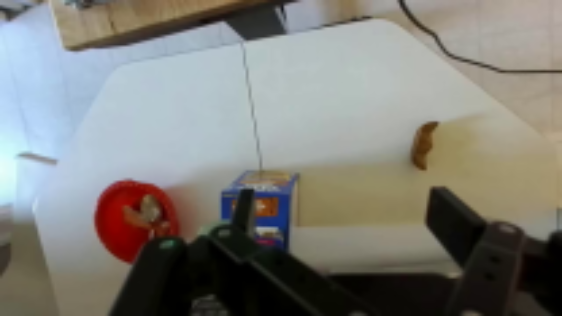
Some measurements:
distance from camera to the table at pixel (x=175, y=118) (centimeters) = 55
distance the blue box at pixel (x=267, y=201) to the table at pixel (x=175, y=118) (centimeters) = 25
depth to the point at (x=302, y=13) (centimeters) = 122
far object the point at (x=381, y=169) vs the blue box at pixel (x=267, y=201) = point at (x=381, y=169)
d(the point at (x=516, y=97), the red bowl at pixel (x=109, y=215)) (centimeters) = 134
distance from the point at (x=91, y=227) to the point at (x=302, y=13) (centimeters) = 101
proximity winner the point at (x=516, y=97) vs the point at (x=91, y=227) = point at (x=91, y=227)
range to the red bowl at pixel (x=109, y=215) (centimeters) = 56
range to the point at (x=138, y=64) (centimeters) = 55
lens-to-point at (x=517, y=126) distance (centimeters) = 49
